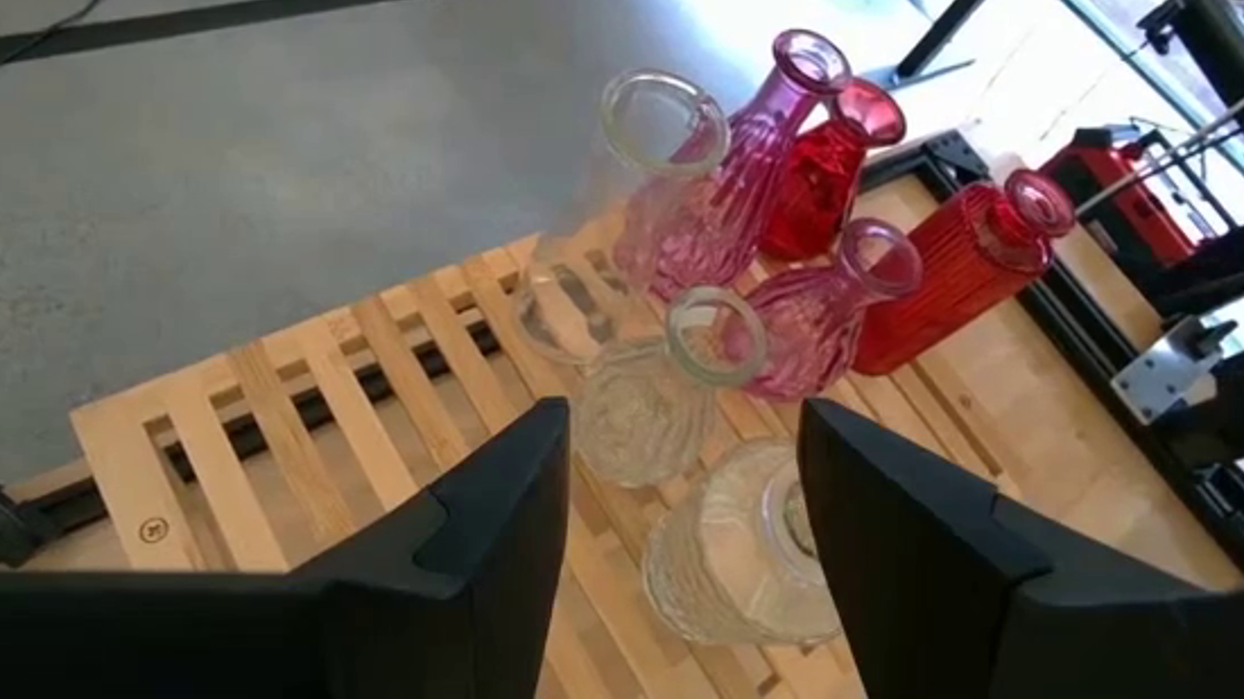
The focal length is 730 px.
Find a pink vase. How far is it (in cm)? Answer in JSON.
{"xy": [813, 301], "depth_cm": 33.0}
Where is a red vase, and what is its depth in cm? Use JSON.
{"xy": [817, 191], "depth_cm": 38.9}
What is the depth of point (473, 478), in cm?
7.6
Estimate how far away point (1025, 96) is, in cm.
249.0
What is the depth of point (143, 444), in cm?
27.6
